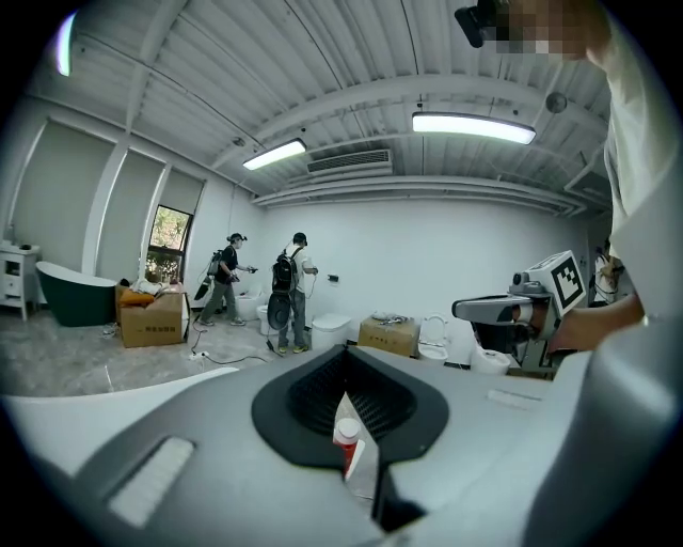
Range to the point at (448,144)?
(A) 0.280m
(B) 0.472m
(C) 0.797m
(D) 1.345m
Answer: D
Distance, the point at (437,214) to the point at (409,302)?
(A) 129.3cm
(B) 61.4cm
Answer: A
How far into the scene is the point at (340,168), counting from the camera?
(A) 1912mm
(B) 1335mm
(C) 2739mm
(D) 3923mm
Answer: A
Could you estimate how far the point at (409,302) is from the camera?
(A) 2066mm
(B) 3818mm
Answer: A
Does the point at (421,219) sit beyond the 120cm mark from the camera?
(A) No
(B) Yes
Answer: B
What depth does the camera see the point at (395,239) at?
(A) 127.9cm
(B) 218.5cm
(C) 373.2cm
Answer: B
